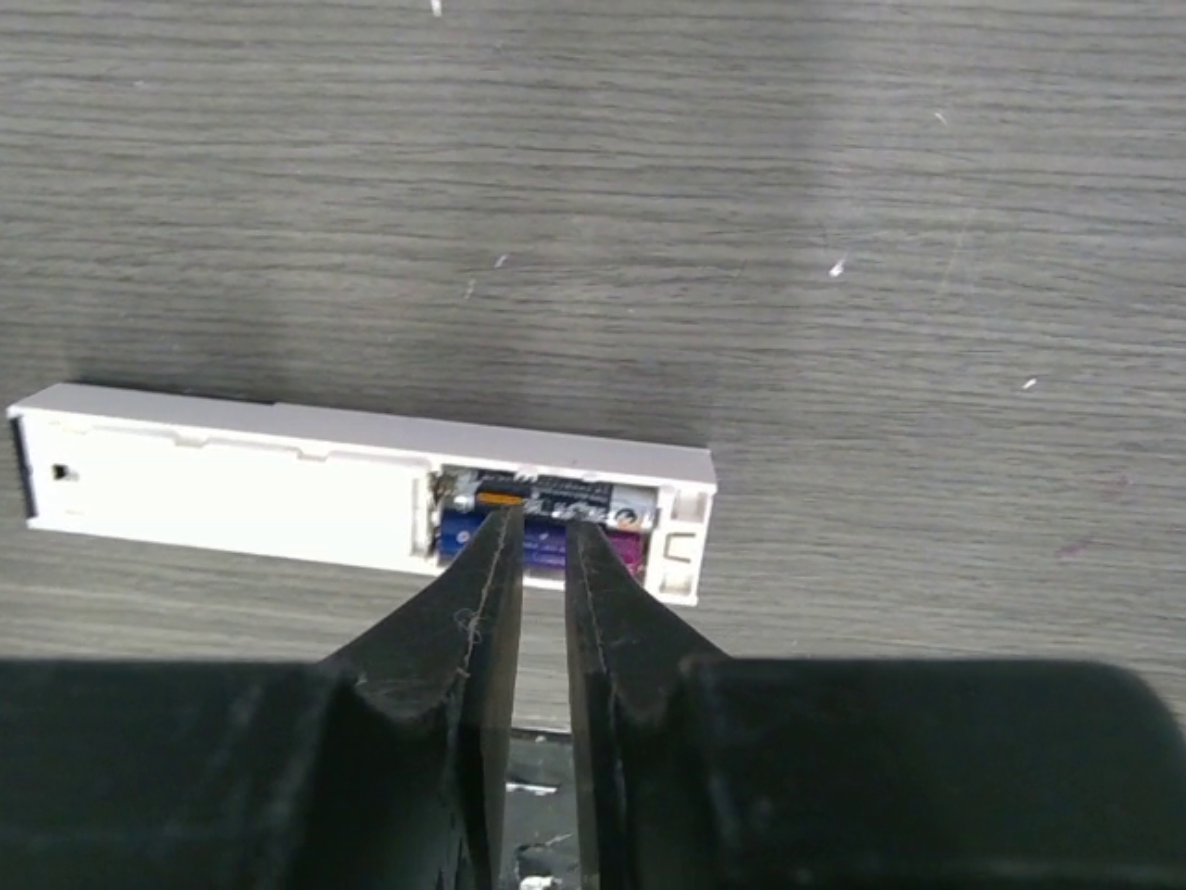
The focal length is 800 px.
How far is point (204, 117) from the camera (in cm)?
16.5
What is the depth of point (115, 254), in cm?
17.8
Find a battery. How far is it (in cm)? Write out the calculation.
Pixel: (560, 499)
Endpoints: (444, 486), (655, 511)
Apparent span = sqrt((655 - 444)**2 + (511 - 486)**2) = 212 px
Physical span ~ 4.4 cm
Distance = focal length * physical span / apparent span = 800 * 4.4 / 212 = 16.6 cm
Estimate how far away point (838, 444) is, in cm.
18.0
